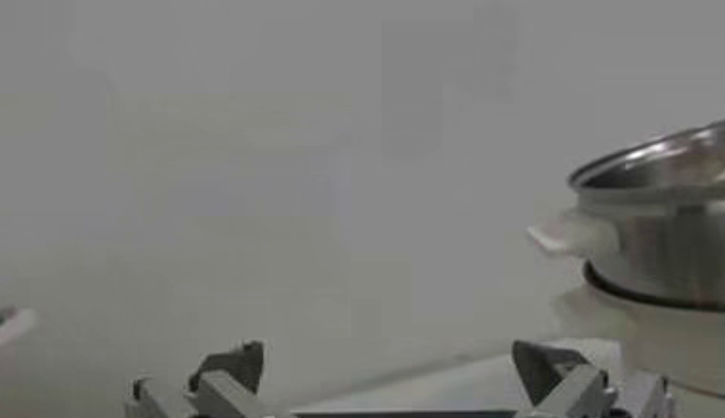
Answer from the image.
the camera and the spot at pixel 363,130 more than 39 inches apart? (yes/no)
No
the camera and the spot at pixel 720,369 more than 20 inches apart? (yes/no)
No
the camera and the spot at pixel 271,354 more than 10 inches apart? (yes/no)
Yes
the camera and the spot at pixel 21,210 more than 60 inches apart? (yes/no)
No
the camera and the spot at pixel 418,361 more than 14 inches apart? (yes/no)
Yes
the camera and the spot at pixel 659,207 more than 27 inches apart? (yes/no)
No
